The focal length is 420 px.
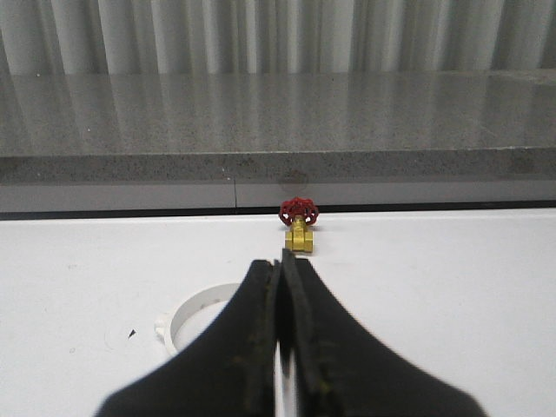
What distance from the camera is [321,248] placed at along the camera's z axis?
1.745 feet

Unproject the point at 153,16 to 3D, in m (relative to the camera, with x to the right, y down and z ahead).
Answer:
(-0.304, -0.418, 1.042)

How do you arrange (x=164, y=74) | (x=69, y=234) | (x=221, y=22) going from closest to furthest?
(x=69, y=234) → (x=221, y=22) → (x=164, y=74)

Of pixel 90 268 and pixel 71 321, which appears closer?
pixel 71 321

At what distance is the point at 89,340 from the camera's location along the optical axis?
1.304 ft

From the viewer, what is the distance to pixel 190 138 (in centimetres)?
62.6

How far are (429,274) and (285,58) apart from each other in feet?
2.443

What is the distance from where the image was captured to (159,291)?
0.461 meters

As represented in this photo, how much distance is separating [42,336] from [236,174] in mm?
292

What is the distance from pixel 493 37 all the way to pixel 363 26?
0.324 meters

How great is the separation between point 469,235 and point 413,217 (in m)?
0.077

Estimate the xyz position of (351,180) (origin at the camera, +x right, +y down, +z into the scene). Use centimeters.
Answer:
(10.1, -1.2, 59.0)

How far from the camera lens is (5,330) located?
411 millimetres

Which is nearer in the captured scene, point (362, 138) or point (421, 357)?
point (421, 357)

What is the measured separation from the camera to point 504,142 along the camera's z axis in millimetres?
561

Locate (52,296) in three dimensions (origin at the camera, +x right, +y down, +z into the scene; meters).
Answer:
(-0.240, 0.114, 0.456)

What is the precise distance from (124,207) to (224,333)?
0.570 m

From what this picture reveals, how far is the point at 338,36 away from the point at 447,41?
0.281m

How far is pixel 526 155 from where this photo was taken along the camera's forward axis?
0.563 meters

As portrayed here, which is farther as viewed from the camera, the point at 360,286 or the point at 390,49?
the point at 390,49

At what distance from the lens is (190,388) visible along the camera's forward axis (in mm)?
61

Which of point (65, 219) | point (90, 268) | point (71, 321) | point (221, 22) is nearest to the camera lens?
point (71, 321)

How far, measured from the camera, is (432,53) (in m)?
1.077
